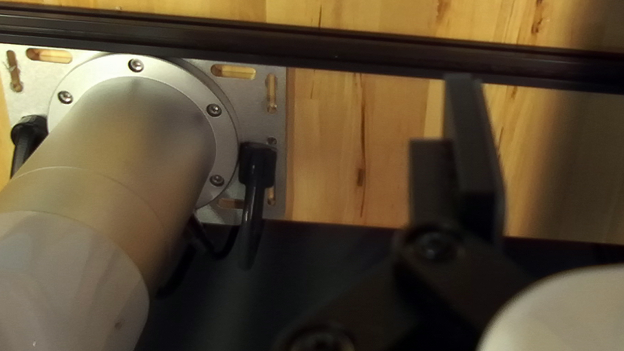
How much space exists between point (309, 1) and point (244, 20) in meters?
0.044

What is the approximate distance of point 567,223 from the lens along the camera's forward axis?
0.516m

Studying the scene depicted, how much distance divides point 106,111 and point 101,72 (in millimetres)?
59

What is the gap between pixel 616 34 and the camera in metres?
0.433

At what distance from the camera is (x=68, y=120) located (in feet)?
1.431

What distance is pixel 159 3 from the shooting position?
0.459 meters

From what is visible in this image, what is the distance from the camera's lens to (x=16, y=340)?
1.037 ft

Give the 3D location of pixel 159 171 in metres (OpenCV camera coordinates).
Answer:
(-0.082, -0.003, 0.410)

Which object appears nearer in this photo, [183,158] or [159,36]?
[183,158]

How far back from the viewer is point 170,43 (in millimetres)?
467

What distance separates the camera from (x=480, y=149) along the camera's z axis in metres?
0.116

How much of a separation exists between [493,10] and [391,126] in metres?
0.104

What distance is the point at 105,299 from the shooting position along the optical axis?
0.341 meters

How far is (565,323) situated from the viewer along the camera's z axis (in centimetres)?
7.2

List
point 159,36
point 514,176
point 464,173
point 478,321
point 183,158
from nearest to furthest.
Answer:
point 478,321 → point 464,173 → point 183,158 → point 159,36 → point 514,176

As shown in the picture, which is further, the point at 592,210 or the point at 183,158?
the point at 592,210

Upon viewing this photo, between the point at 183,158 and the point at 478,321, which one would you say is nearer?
the point at 478,321

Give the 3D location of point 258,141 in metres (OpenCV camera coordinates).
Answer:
(-0.036, -0.024, 0.506)

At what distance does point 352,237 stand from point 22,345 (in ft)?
0.970

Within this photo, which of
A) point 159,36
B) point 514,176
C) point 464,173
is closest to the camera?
point 464,173

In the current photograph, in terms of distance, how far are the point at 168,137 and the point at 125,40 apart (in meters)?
0.083

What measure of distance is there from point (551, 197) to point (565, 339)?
1.505 ft

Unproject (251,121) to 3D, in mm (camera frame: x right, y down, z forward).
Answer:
(-40, -37, 496)
